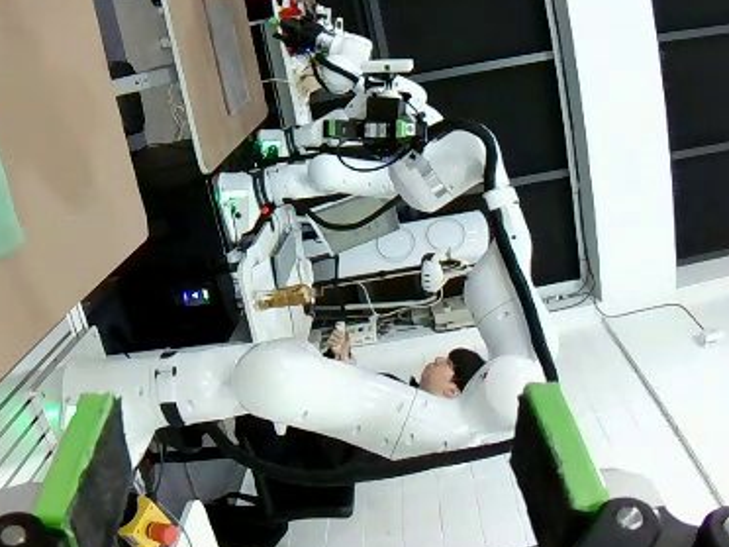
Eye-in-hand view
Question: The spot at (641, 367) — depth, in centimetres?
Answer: 395.4 centimetres.

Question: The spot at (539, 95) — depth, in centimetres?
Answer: 456.4 centimetres.

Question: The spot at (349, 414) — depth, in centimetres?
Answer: 96.2 centimetres.

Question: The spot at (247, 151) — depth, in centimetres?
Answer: 258.0 centimetres.

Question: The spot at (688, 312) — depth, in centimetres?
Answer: 422.3 centimetres.

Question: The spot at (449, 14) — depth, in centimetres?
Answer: 441.7 centimetres.

